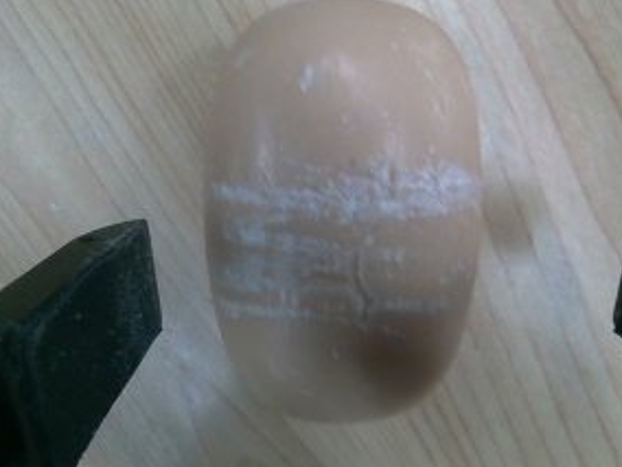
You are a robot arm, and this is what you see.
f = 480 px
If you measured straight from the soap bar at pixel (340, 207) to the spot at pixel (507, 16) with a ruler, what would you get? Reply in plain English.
That's roughly 6.6 centimeters.
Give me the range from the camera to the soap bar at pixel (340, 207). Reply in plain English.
Roughly 7.9 centimeters.
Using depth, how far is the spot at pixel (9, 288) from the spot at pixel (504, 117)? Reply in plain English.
10.1 centimeters or so.
